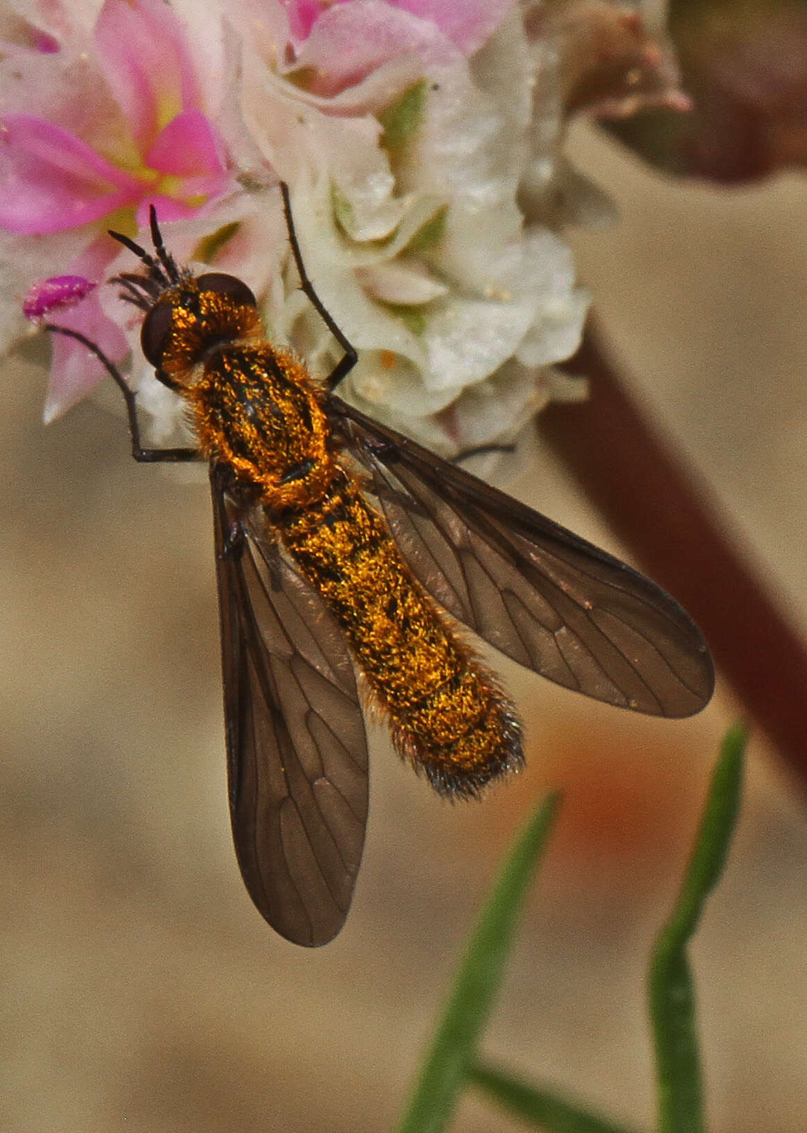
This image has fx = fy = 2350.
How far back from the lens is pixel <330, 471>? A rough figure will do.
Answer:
4cm
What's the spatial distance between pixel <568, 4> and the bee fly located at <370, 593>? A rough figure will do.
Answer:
1cm
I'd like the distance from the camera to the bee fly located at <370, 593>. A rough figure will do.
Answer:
4cm
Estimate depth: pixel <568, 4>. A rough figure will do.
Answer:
4cm
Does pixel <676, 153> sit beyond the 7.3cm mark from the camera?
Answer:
no
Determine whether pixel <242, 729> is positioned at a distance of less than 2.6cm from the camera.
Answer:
no
